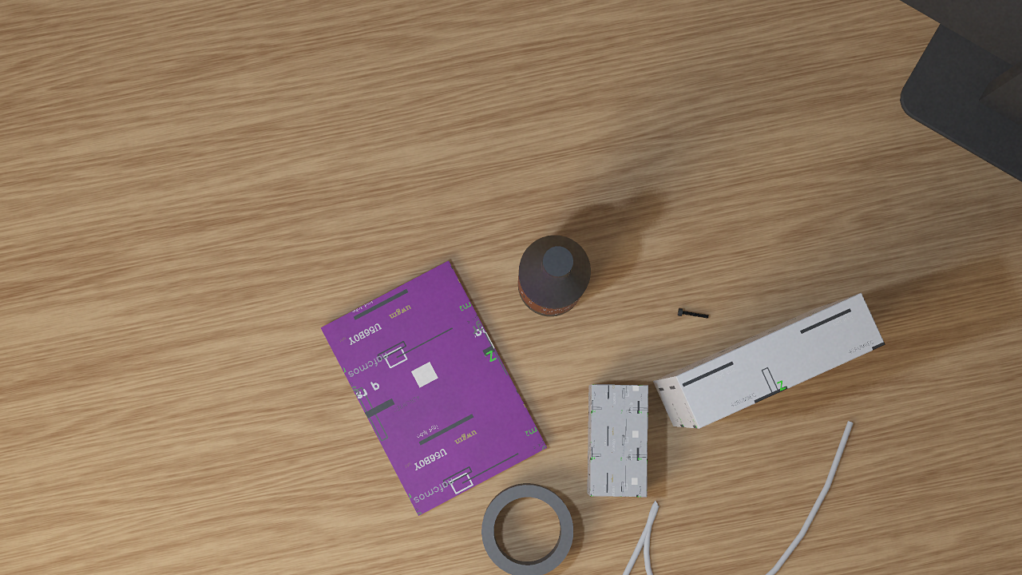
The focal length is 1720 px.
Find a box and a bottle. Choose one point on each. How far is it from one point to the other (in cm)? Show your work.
Box: at (769, 362), depth ≈ 171.6 cm
Bottle: at (553, 275), depth ≈ 169.1 cm
Difference across the image ≈ 23.3 cm
Depth difference = 171.6 − 169.1 = 2.5 cm
Distance = √(difference across the image² + depth difference²) = √(23.3² + 2.5²) = 23.4 cm
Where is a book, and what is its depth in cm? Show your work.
Pixel: (433, 388)
Edges: (384, 294), (482, 481)
Span in the image = √((482 − 384)² + (481 − 294)²) = 211 px
Physical span ≈ 24.2 cm
Distance = focal length × physical span / span in the image = 1720 × 24.2 / 211 = 197.3 cm
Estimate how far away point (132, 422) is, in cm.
198.0
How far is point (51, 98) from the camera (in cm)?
200.7
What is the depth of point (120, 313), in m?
1.989
